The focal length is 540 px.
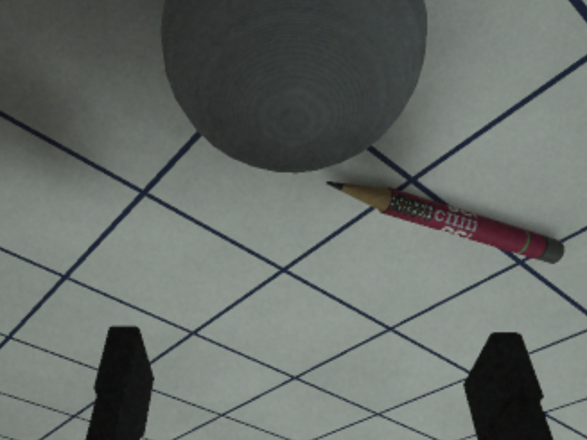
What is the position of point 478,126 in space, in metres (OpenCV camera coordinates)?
(0.051, -0.026, 0.155)

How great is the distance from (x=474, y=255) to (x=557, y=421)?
0.16 meters

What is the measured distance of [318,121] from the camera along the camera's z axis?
3.59 inches

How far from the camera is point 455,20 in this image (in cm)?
13.3

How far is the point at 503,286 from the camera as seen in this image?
0.21 meters

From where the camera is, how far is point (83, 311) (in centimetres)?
22.2

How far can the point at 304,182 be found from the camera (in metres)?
0.17

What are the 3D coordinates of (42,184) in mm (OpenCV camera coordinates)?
(-80, -12, 169)

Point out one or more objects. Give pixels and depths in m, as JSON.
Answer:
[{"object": "pen", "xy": [456, 221], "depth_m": 0.173}, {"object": "ball", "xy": [293, 35], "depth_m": 0.084}]

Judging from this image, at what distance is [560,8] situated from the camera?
0.13m

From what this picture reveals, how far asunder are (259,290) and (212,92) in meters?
0.13

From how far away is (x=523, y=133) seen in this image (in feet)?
0.52

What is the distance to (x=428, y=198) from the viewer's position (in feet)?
0.58
